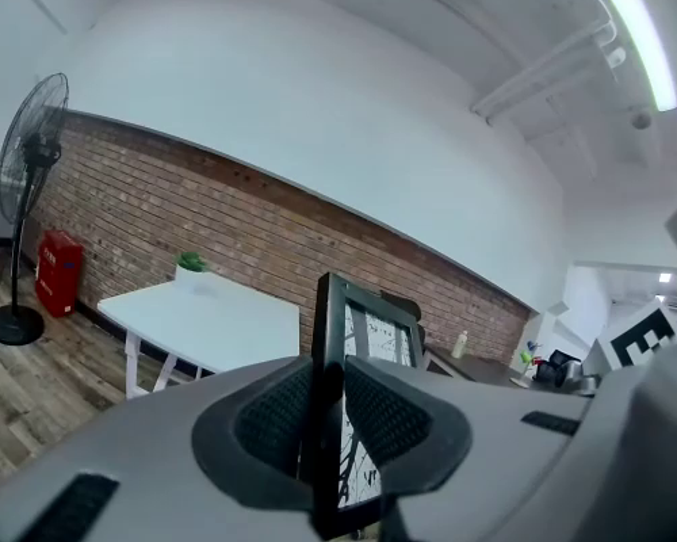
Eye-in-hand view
[request] Distance, the small green plant at (188, 264) to the brick wall at (229, 224)? Answer in a sentence.
[reply] It's about 20.0 inches.
[request] Need depth of the brick wall at (229, 224) from the camera. Tell me briefly.
[reply] Roughly 44.0 inches.
[request] I'd like the distance from the camera to pixel (412, 136). Tell me briefly.
[reply] Looks like 46.6 inches.
[request] Need to know how much deeper pixel (503, 325) is than pixel (352, 274). Tell me briefly.
[reply] 18.6 inches farther.
